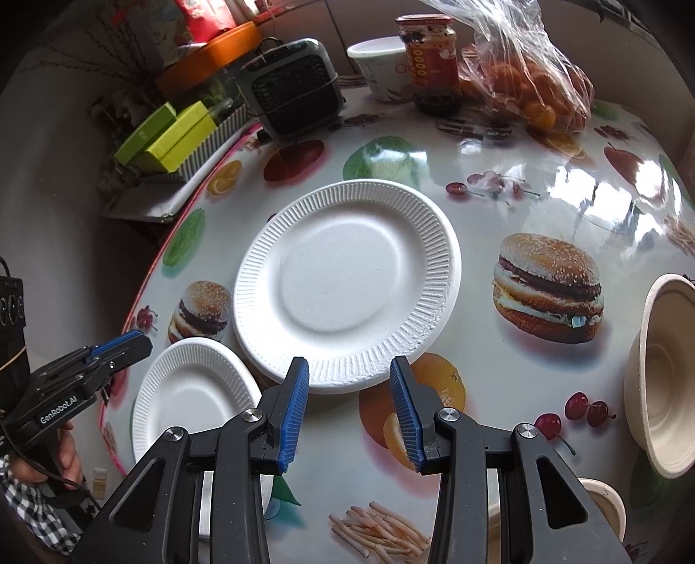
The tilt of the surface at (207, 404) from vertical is 87 degrees.
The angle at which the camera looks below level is 57 degrees.
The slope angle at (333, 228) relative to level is 1 degree.
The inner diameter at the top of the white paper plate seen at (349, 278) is 0.16 m.
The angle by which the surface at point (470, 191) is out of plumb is 90 degrees.
